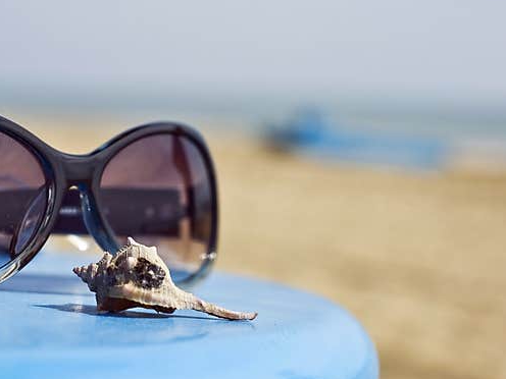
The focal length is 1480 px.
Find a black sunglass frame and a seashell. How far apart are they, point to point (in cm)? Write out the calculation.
Black sunglass frame: at (59, 171), depth ~ 42.1 cm
Seashell: at (142, 283), depth ~ 40.7 cm
Gap across the image ~ 3.9 cm
Depth gap = 42.1 - 40.7 = 1.4 cm
Total distance = sqrt(gap across the image**2 + depth gap**2) = sqrt(3.9**2 + 1.4**2) = 4.1 cm
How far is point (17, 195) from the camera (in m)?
0.42
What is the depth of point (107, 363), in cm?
34.7
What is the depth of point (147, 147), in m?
0.46
